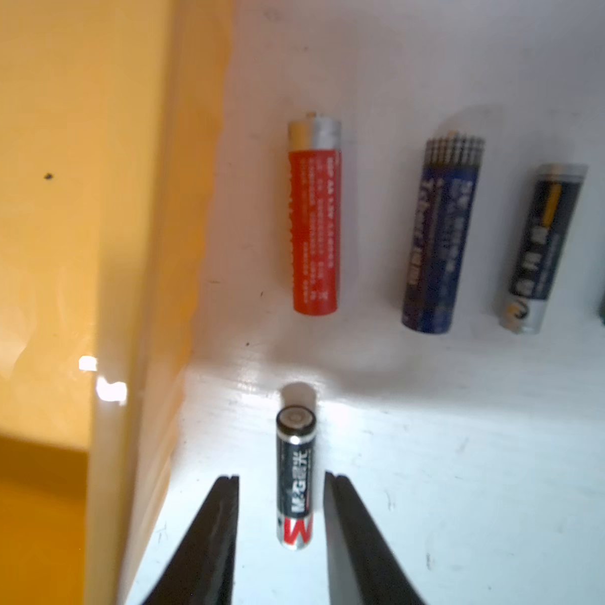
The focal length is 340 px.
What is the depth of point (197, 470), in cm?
12.9
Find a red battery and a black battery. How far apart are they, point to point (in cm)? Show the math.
Red battery: pixel (313, 231), depth ≈ 8.8 cm
Black battery: pixel (295, 482), depth ≈ 11.1 cm
Gap across the image ≈ 7.2 cm
Depth gap = 11.1 − 8.8 = 2.3 cm
Straight-line distance = √(gap across the image² + depth gap²) = √(7.2² + 2.3²) = 7.6 cm
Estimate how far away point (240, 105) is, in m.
0.091
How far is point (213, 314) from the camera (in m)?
0.110
